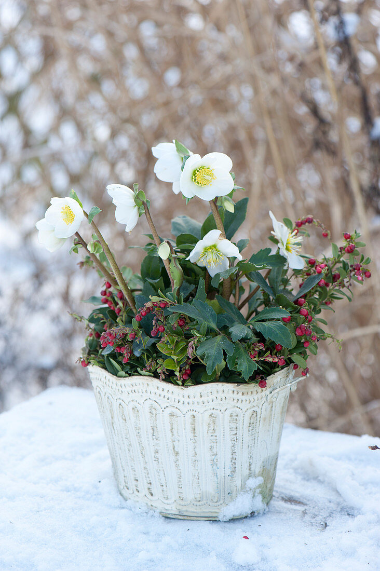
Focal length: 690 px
- max dimension of the pot rim: 23.3 cm.
- the cream colored planter physical width: 19.4 cm.
- the white hellebore flower located at <288, 243> maximum length: 7.5 cm.
- the plant stem located at <114, 267> physical width: 0.7 cm.
